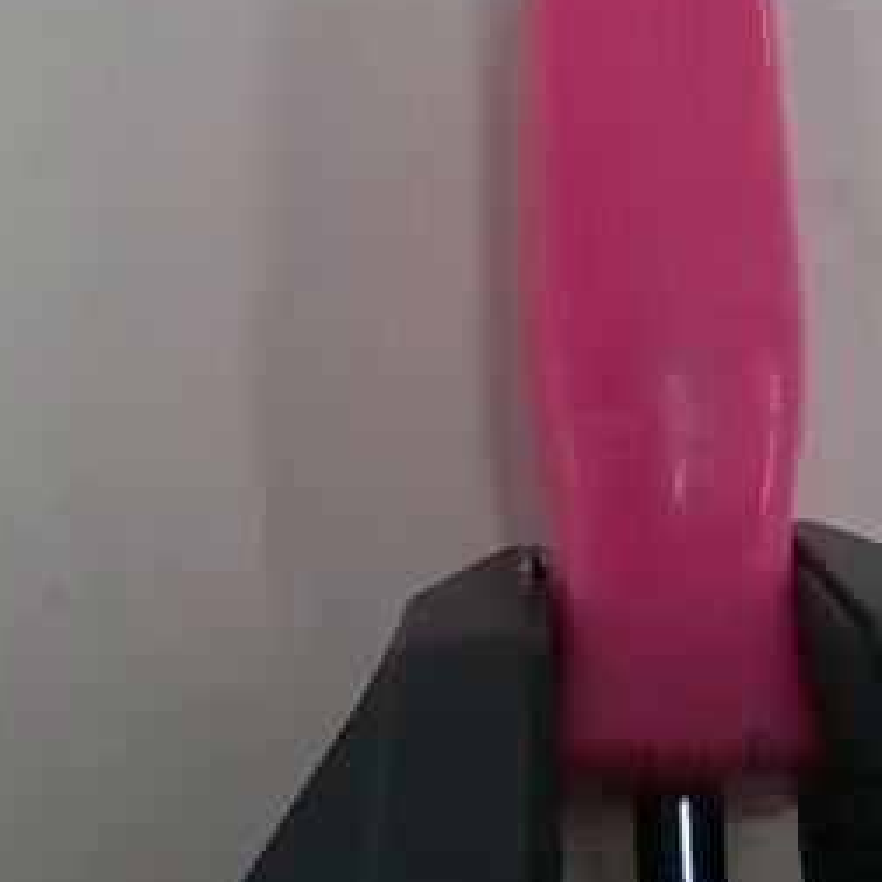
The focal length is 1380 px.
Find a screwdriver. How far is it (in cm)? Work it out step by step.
Pixel: (652, 288)
Edge pixels: (551, 534), (789, 529)
Span in the image = sqrt((789 - 551)^2 + (534 - 529)^2) = 238 px
Real span: about 1.5 cm
Depth = focal length * real span / span in the image = 1380 * 1.5 / 238 = 8.7 cm
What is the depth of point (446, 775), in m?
0.07
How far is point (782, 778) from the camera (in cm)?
8.3
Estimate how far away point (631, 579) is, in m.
0.09
